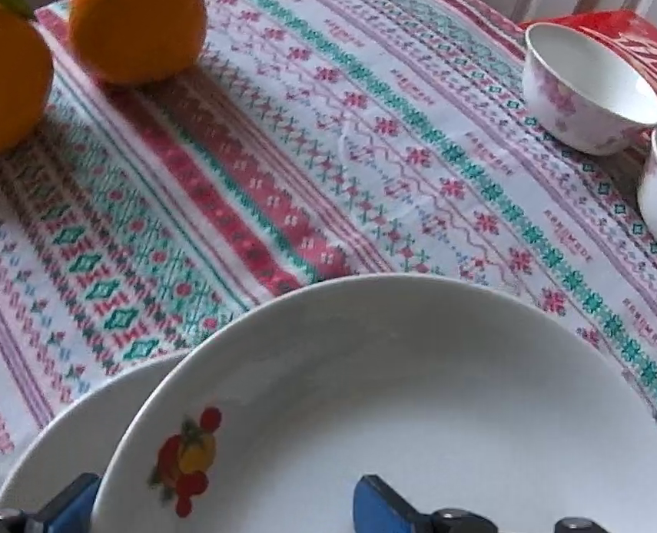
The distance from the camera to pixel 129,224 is 26.2 centimeters.
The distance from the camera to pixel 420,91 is 37.4 centimeters.
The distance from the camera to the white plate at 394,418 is 16.1 centimeters.
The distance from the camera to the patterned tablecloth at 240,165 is 29.7 centimeters.
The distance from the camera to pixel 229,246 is 26.6 centimeters.
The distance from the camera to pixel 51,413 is 20.1 centimeters.
